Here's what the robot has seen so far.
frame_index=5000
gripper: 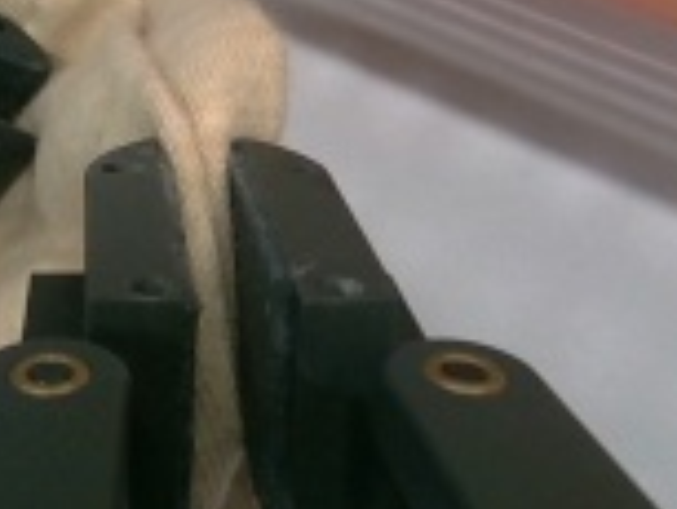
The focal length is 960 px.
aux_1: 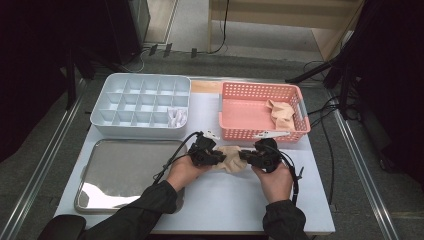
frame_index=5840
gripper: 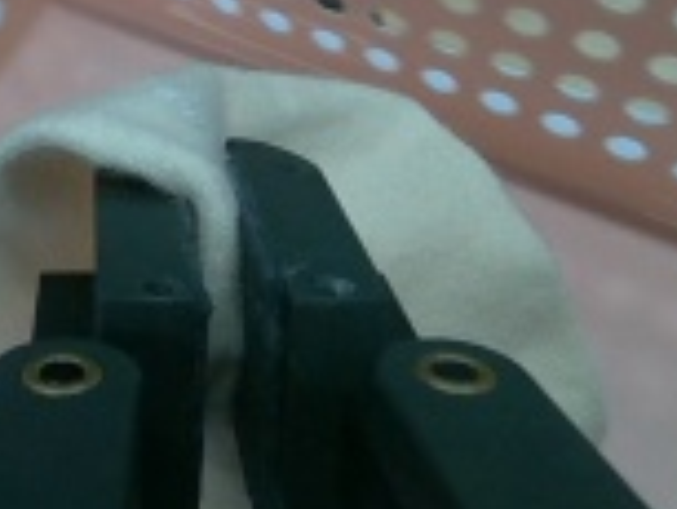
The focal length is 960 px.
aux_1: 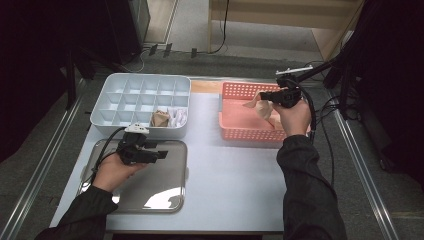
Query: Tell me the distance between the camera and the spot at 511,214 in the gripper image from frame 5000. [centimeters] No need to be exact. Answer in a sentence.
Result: Relative to the camera, the spot at 511,214 in the gripper image from frame 5000 sits at a depth of 16 centimeters.
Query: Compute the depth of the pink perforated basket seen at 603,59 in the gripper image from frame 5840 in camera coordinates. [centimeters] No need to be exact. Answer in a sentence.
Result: Measured from the camera, the pink perforated basket seen at 603,59 in the gripper image from frame 5840 is 22 centimeters away.
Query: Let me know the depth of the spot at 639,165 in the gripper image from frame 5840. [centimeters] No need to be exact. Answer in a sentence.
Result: The spot at 639,165 in the gripper image from frame 5840 appears at a camera distance of 24 centimeters.
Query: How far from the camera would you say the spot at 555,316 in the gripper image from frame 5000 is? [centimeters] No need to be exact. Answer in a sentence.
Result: The spot at 555,316 in the gripper image from frame 5000 lies at roughly 16 centimeters from the camera.
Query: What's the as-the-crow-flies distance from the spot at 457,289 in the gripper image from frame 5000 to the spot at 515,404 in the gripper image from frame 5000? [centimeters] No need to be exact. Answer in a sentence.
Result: The distance from the spot at 457,289 in the gripper image from frame 5000 to the spot at 515,404 in the gripper image from frame 5000 is 9 centimeters.
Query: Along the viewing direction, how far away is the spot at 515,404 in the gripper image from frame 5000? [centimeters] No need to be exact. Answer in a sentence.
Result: The distance between the lens and the spot at 515,404 in the gripper image from frame 5000 is 7 centimeters.
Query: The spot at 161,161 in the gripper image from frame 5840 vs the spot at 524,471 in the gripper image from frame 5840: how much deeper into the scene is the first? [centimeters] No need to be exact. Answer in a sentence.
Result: Behind the spot at 524,471 in the gripper image from frame 5840, at a greater camera distance, sits the spot at 161,161 in the gripper image from frame 5840, by 3 centimeters.
